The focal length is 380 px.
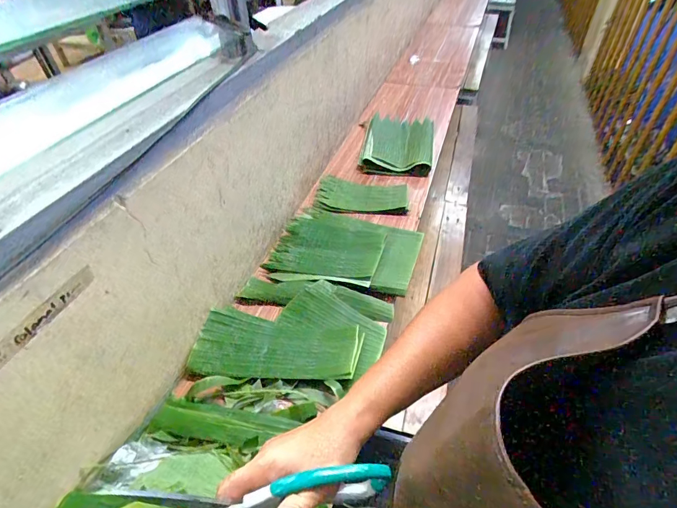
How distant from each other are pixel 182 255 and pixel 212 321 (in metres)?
0.153

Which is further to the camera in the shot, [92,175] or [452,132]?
[452,132]

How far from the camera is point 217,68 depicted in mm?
719

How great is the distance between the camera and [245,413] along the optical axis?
597mm

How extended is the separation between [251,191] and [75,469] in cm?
51.2

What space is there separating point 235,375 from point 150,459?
6.55 inches

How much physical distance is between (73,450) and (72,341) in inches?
6.29

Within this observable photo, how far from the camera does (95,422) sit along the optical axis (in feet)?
1.694

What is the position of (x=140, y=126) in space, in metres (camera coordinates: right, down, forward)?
(-0.267, -0.172, 0.520)

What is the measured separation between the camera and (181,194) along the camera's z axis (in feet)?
1.890

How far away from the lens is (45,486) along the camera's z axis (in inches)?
18.16

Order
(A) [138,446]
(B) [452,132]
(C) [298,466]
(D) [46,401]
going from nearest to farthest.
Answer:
(C) [298,466], (D) [46,401], (A) [138,446], (B) [452,132]

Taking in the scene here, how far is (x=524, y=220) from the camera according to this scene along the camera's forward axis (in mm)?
2003

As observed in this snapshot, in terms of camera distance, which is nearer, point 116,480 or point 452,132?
point 116,480

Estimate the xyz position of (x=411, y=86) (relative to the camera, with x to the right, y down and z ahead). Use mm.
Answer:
(287, -658, 1510)

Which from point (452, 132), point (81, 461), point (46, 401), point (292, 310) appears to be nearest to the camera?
point (46, 401)

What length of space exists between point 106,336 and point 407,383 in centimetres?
38.7

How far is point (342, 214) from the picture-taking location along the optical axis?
0.960 meters

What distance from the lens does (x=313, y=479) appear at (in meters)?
0.294

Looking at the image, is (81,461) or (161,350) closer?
(81,461)

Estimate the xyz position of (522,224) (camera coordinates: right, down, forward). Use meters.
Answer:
(0.960, -0.153, 2.008)

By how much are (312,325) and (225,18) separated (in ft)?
1.882

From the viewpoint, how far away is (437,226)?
1.467 metres
